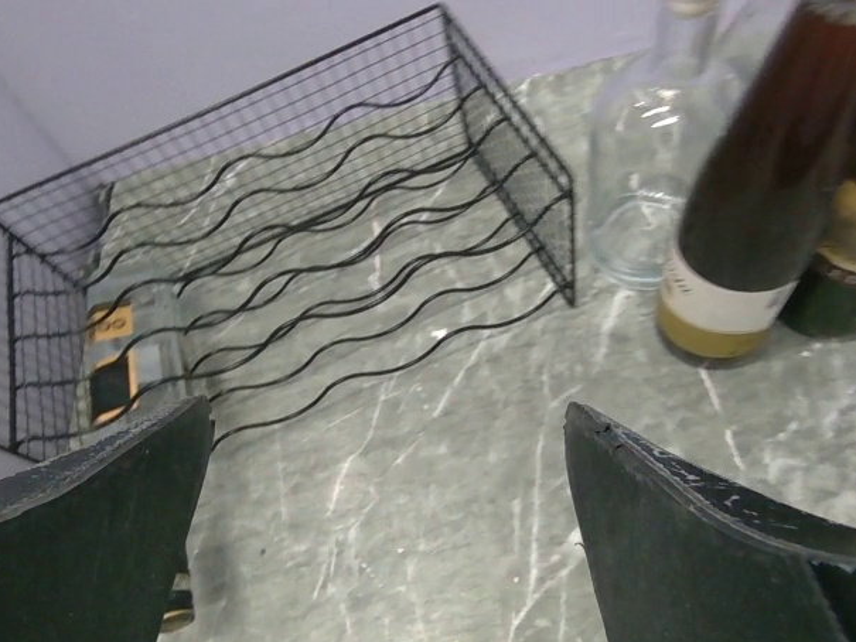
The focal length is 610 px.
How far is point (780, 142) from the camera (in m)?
0.268
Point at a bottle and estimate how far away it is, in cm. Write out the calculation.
Pixel: (756, 212)
Edge pixels: (712, 151), (832, 194)
Apparent size = √((832 - 712)² + (194 - 151)²) = 127 px
Real size ≈ 5.9 cm
Distance from the camera = focal length × real size / apparent size = 610 × 5.9 / 127 = 28.3 cm
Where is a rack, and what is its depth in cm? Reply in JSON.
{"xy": [310, 222], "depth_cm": 56.1}
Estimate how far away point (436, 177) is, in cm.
56.1
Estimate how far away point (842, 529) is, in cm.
7.5
